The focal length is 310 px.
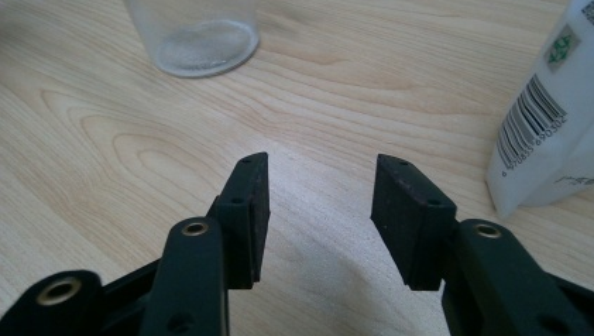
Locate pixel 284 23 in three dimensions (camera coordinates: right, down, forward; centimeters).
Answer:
(-1.0, -11.2, 23.8)

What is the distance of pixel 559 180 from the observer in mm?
115

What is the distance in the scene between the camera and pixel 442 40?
216mm

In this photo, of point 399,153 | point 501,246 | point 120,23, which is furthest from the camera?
point 120,23

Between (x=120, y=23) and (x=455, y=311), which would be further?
(x=120, y=23)

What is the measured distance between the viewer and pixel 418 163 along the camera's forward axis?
152 millimetres

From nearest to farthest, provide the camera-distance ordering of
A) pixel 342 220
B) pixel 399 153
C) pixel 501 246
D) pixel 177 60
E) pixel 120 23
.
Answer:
1. pixel 501 246
2. pixel 342 220
3. pixel 399 153
4. pixel 177 60
5. pixel 120 23

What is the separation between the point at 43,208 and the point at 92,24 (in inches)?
6.96

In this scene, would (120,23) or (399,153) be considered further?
(120,23)

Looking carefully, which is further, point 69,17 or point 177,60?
point 69,17

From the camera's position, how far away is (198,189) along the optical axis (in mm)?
147

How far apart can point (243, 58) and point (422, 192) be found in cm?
16.8

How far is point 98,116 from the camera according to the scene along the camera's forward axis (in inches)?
7.13

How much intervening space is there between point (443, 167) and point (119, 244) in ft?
0.503

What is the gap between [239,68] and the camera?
0.669 ft

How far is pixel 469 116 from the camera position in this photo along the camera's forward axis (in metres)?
0.171

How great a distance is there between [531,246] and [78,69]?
0.280m

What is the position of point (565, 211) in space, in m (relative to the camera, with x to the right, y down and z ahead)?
(0.118, 0.019, 0.134)

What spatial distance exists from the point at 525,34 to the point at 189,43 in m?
0.231

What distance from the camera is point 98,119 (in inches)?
7.06

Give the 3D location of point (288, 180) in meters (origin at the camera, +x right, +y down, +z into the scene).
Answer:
(-0.004, 0.006, 0.148)

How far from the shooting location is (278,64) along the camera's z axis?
20.5cm

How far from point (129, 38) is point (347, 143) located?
191mm
